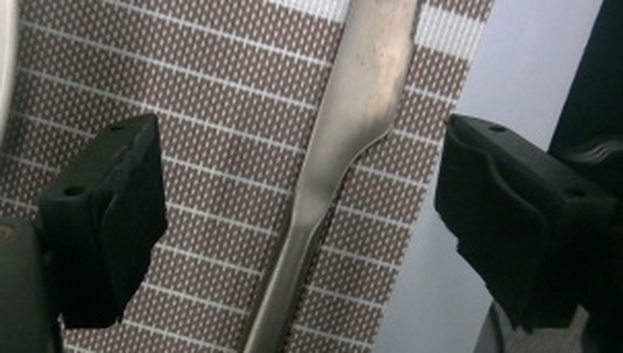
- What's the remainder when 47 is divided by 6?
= The remainder is 5.
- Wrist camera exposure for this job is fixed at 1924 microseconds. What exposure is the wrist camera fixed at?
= It's fixed at 1924 microseconds.
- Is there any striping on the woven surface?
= Yes, it has light stripes running across it.
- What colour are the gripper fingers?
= Black or very dark
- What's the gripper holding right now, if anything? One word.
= Nothing
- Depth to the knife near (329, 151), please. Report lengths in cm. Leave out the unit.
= 13.2
